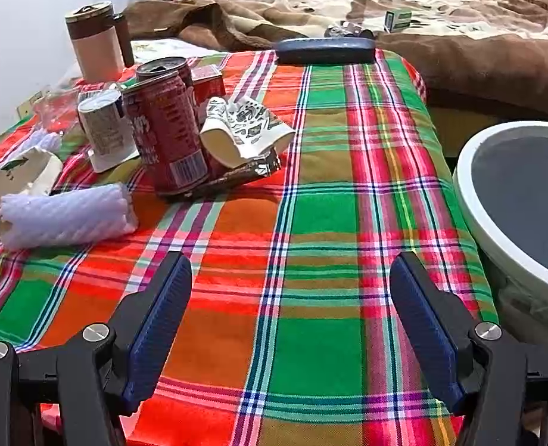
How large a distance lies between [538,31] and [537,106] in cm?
43.5

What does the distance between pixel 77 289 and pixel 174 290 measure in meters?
0.14

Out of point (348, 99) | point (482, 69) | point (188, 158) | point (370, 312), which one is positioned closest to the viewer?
point (370, 312)

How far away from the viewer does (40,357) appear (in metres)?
0.07

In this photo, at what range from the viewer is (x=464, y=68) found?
0.63 metres

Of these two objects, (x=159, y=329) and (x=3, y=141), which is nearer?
(x=159, y=329)

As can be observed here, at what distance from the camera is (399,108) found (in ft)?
1.14

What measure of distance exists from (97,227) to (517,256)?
10.66 inches

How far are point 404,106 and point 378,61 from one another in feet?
0.52

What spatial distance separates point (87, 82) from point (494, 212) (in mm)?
636

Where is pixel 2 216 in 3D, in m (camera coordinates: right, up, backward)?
(-0.201, -0.003, -0.219)

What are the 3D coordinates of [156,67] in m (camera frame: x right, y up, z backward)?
(-0.101, 0.129, -0.281)

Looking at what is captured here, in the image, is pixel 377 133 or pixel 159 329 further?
pixel 377 133

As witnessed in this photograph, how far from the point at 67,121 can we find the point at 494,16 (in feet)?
4.31

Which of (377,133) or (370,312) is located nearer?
(370,312)

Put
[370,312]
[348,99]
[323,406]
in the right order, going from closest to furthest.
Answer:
[323,406], [370,312], [348,99]

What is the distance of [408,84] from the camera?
0.41 metres

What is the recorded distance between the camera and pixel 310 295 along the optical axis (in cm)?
19.6

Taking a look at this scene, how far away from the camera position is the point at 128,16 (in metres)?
0.95

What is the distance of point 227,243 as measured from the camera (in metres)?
0.23

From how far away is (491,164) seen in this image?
0.971 ft

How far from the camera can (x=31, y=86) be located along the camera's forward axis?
1.28 m

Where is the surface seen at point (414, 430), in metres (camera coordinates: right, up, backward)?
(0.057, -0.090, -0.130)
